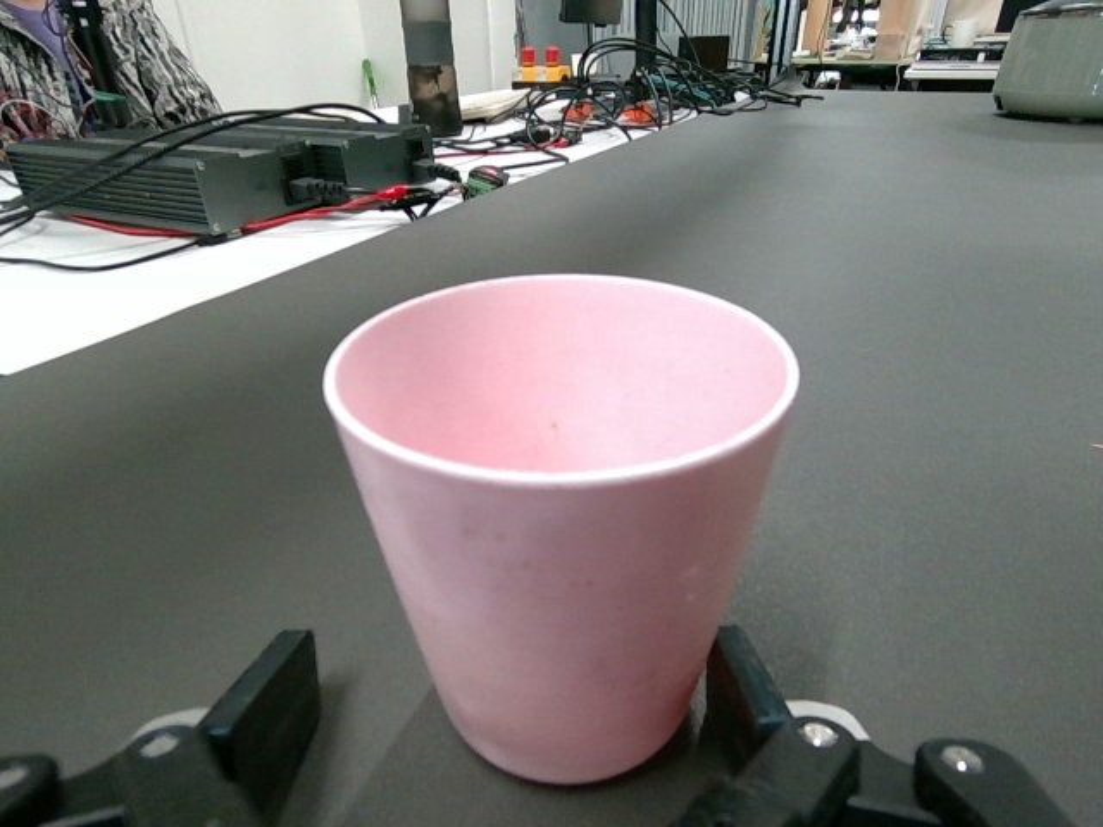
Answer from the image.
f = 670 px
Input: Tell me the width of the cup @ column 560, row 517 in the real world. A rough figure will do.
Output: 6 cm.
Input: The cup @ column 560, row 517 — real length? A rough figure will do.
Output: 10 cm.
